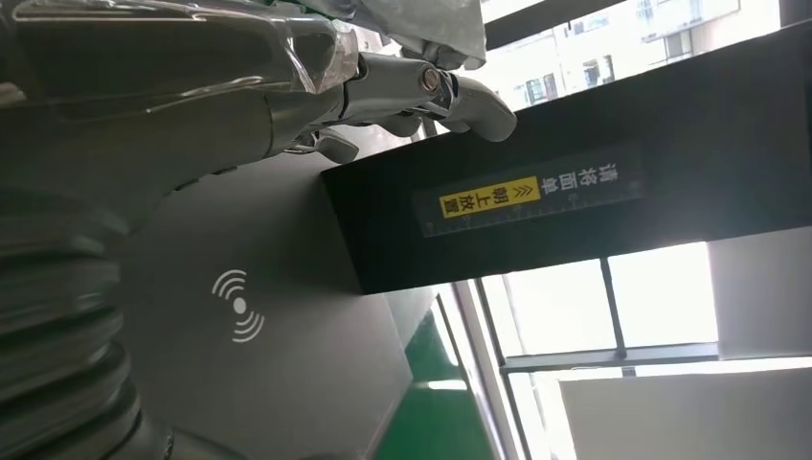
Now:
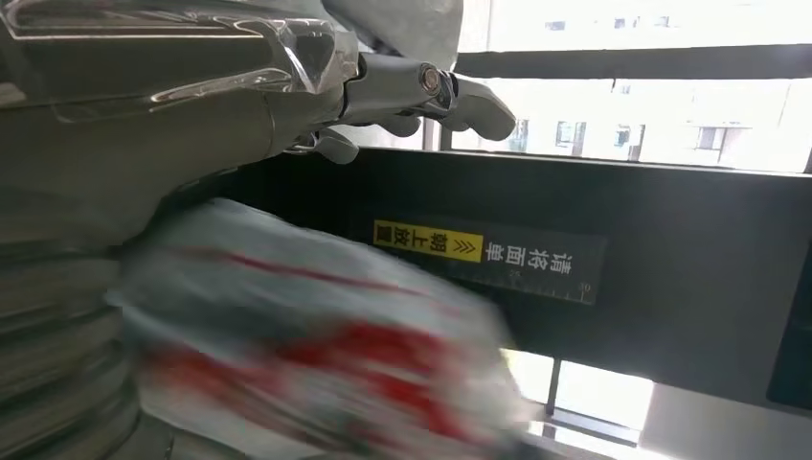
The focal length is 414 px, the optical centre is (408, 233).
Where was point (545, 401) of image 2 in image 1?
[614, 345]
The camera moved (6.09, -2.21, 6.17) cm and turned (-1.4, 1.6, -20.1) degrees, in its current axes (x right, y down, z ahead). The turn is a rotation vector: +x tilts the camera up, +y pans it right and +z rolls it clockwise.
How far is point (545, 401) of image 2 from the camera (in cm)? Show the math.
Same point in image 1: (614, 345)
Lens distortion: small
Corrected for the turn = (614, 345) rotated by (1.4, -1.6, 20.1) degrees = (550, 394)
Disparity in y = 394 - 401 = -7 px, too small to triangulate
Depth by eye ~ 293.6 cm
